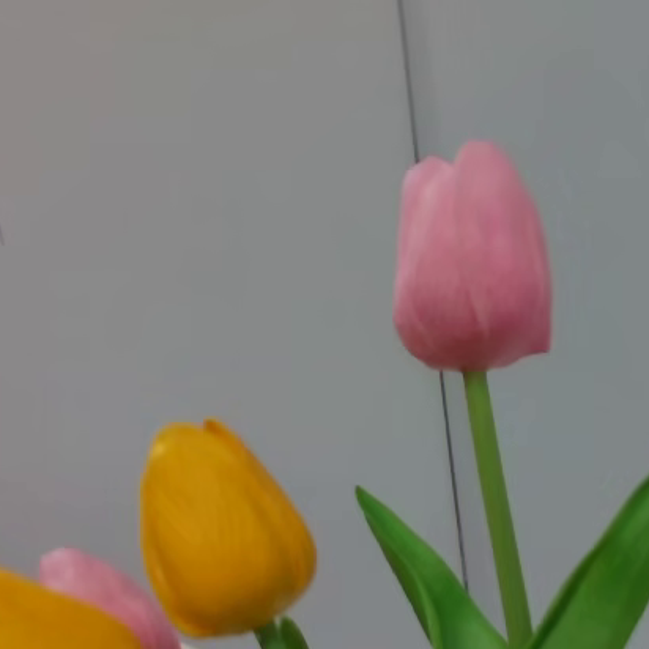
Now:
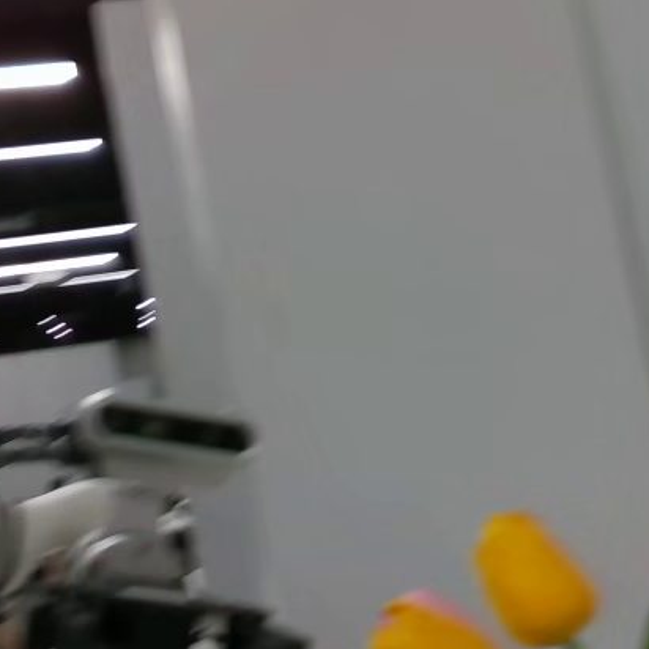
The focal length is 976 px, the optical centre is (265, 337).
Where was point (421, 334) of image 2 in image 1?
[175, 258]
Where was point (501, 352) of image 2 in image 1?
[266, 285]
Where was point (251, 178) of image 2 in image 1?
out of view
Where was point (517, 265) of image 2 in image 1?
[289, 188]
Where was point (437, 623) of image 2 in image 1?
[28, 602]
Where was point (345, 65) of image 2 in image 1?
out of view
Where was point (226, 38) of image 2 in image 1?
out of view
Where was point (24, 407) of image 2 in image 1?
out of view
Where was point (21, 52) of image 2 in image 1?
out of view
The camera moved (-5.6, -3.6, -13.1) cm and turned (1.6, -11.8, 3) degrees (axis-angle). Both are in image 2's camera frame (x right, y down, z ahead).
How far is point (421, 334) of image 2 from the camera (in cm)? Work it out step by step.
In image 1: (175, 258)
Lens distortion: small
With the camera's turn undone = (175, 258) rotated by (-1.6, 11.8, -3) degrees = (373, 285)
Parallax in y = 285 - 334 = -49 px
Pixels from centre = 285 - 337 = -52 px
Depth = (focal length * move down - pixels from centre * move ahead) / parallax = (976 * (-3.6) - (-52) * (-13.1)) / (-49) = (-3513.6 - 681.2) / (-49) = -4194.8 / (-49) = 85.6 cm
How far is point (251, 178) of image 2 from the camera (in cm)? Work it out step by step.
In image 1: out of view, so can't triangulate
Depth: about 85.1 cm
